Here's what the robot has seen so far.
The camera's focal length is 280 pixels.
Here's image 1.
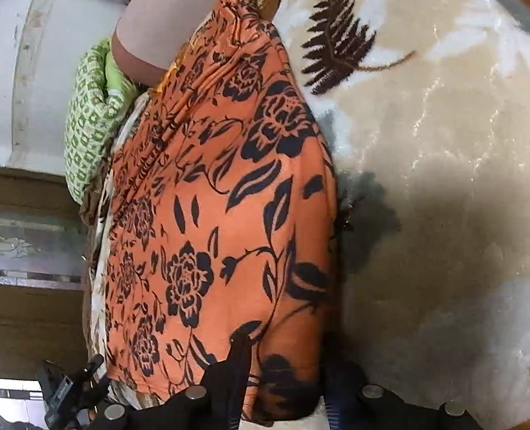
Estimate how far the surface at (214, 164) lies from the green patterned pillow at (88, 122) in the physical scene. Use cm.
65.2
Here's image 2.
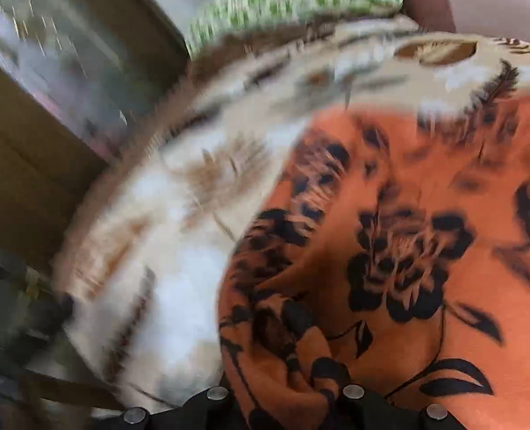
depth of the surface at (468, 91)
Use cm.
22.9
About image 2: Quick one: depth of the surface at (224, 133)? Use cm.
35.9
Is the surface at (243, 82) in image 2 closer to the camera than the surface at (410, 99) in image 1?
no
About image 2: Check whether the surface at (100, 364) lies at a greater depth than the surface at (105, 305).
no
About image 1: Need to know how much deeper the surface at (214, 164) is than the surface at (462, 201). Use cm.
12.0
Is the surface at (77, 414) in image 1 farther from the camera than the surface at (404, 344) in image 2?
yes
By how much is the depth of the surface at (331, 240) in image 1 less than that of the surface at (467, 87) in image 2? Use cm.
9.6
